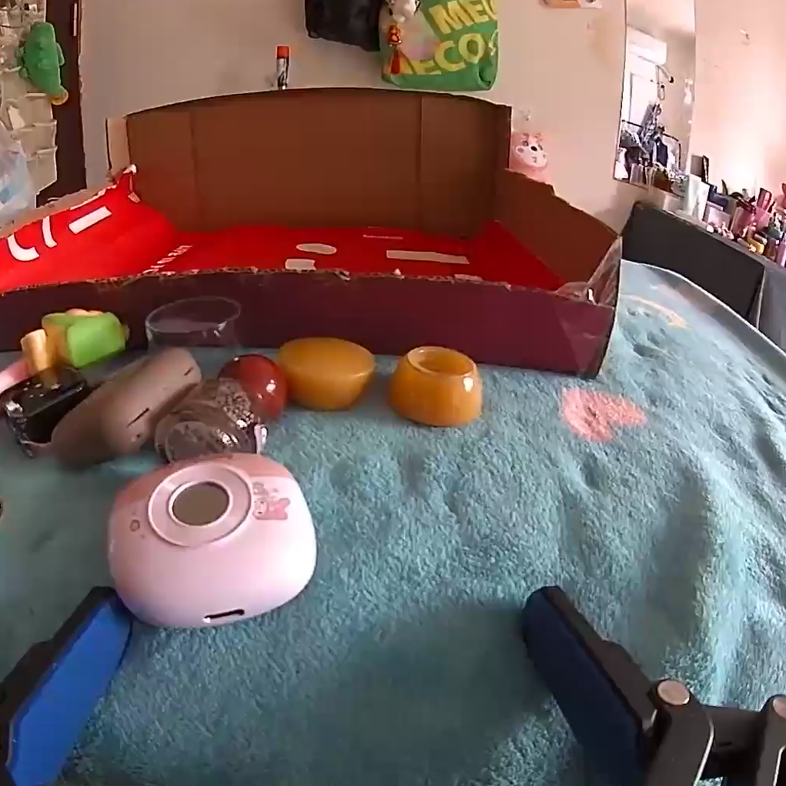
Q: The box at pixel (378, 220) stays put; to reach it, must the pink case at pixel (177, 571) move farther from the camera or closer to it? Answer in JSON.
A: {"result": "farther"}
Q: What horizontal direction, left or right, takes the box at pixel (378, 220) to the pink case at pixel (177, 571) in this picture? Answer in JSON.
A: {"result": "left"}
Q: To end up at the orange cup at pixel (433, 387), does the box at pixel (378, 220) have to move farther from the camera or closer to it? Answer in JSON.
A: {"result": "closer"}
